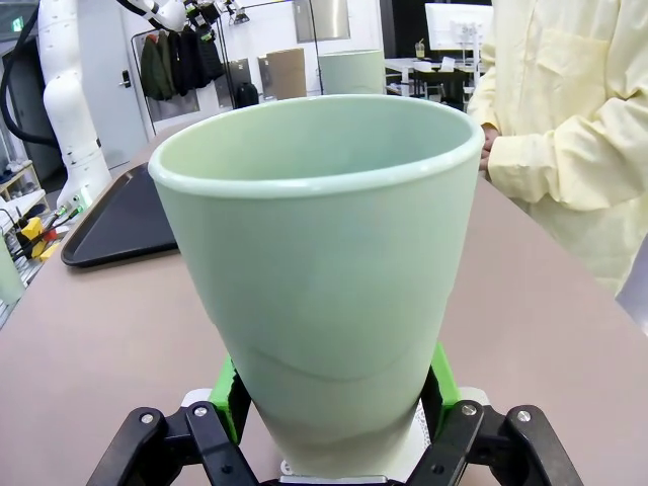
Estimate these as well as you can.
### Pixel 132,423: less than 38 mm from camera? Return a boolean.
False

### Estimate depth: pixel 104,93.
The estimated depth of pixel 104,93 from the camera is 129.5 in.

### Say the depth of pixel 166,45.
From the viewpoint of this photo, pixel 166,45 is 114.9 in away.

